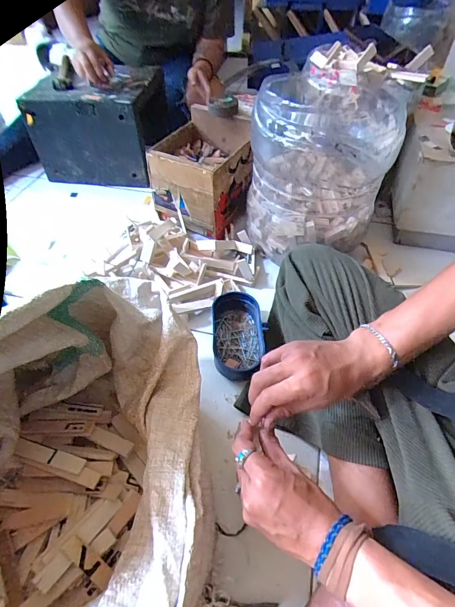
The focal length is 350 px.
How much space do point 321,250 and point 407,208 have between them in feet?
0.84

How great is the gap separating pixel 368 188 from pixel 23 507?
2.174 ft

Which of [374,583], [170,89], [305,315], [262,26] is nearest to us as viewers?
[374,583]

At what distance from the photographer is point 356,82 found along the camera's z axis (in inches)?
24.44

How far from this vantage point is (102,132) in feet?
2.57

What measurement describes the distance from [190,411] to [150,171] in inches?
19.77

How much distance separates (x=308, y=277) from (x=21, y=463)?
0.46 metres

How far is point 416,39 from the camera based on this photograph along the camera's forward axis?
1.03 metres

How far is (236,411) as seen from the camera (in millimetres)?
524

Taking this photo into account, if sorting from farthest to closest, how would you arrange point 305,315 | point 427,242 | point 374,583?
point 427,242 > point 305,315 > point 374,583

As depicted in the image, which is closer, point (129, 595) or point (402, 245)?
point (129, 595)

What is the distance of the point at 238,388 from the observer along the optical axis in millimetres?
544

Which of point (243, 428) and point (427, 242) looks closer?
point (243, 428)

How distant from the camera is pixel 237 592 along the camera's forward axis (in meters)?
0.39

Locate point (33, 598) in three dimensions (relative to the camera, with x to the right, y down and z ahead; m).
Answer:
(-0.203, 0.309, 0.364)

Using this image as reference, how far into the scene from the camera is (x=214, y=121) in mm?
701

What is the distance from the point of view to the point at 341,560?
291 millimetres

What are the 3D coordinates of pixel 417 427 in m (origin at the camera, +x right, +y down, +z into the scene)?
(0.213, 0.138, 0.388)

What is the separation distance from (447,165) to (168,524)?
690 millimetres

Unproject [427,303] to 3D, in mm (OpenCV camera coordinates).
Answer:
(214, 0, 372)

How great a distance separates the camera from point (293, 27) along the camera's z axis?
3.740 feet

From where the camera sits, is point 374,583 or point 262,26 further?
point 262,26

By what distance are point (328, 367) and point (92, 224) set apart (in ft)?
2.06
